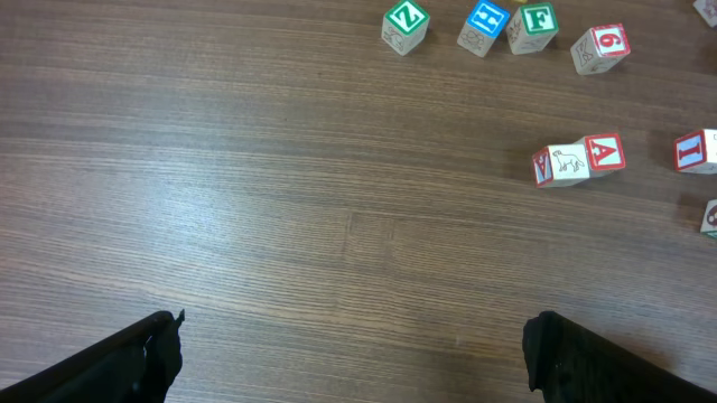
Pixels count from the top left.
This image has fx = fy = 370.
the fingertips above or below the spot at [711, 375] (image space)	Above
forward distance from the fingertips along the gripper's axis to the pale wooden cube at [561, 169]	20.1 cm
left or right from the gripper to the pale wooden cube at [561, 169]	Right
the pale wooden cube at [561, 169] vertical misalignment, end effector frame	Down by 3.1 cm
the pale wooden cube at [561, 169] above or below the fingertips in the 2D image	Above
